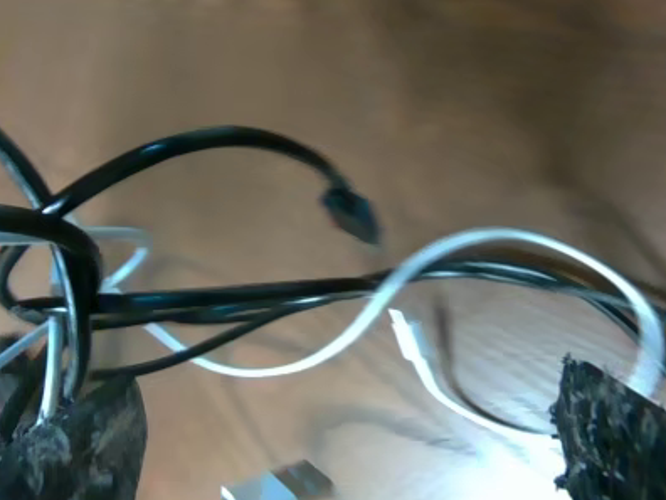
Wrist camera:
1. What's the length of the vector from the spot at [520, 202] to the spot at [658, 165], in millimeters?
roughly 52mm
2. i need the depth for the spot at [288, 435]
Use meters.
Somewhere near 0.305m.
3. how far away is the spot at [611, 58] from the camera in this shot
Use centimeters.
The camera is 20.8cm from the spot at [611, 58].
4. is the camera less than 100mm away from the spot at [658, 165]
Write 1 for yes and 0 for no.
0
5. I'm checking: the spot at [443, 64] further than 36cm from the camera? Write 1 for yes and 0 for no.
0
